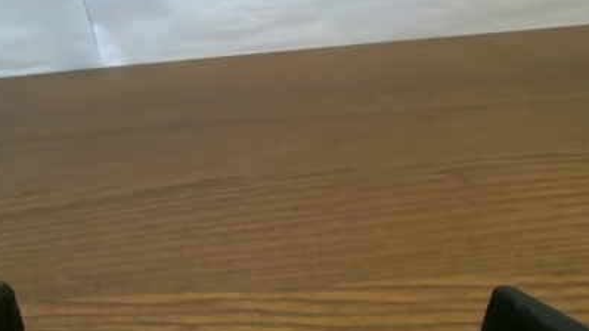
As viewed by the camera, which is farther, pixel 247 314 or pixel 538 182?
pixel 538 182

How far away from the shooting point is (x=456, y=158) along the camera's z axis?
16.24 inches

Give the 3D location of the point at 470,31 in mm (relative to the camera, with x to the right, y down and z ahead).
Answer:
(217, -167, 624)

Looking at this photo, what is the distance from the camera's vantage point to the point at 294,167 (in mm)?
414

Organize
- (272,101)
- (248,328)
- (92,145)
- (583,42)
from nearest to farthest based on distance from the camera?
(248,328)
(92,145)
(272,101)
(583,42)

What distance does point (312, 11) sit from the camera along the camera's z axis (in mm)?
593

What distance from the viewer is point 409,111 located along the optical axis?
47.9 centimetres

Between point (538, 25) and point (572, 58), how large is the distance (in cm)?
9.2

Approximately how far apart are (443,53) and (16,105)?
507 mm

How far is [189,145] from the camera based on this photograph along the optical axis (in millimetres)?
451

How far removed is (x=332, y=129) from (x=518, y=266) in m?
0.20

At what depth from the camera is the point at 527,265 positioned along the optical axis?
31.6 centimetres

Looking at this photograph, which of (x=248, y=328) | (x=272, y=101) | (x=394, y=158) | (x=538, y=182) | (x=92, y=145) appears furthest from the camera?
(x=272, y=101)

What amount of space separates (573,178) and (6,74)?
0.65 m

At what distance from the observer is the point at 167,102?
522mm

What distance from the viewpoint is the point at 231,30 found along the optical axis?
0.60m

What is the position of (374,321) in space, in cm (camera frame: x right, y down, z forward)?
(4.5, 9.0, 28.6)

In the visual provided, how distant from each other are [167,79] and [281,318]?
0.37 meters

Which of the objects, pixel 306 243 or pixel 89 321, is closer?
pixel 89 321

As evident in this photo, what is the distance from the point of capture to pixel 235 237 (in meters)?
0.35

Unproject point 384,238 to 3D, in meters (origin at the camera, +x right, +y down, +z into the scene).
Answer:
(0.061, 0.050, 0.340)

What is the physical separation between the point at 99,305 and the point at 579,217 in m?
0.33
